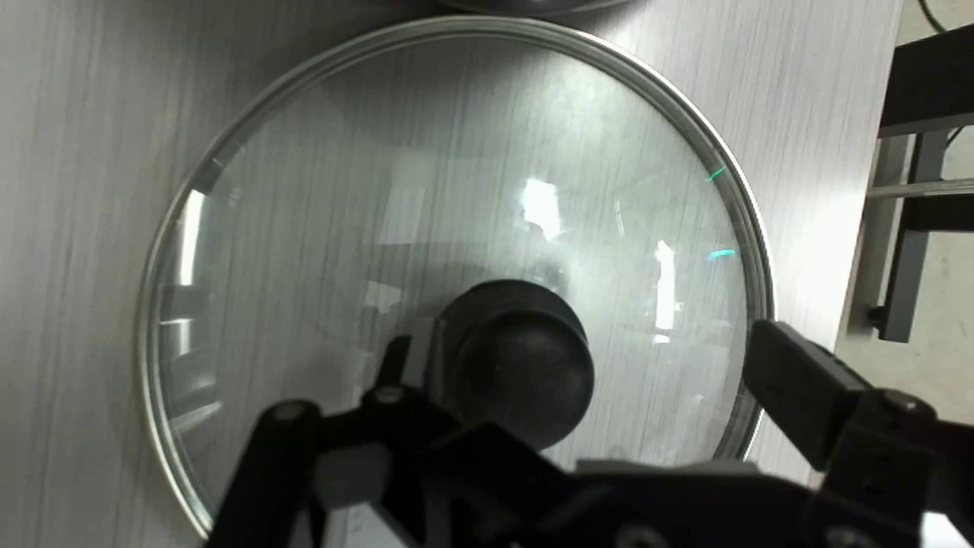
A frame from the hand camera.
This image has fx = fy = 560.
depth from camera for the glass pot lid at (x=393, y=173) around 21.9 cm
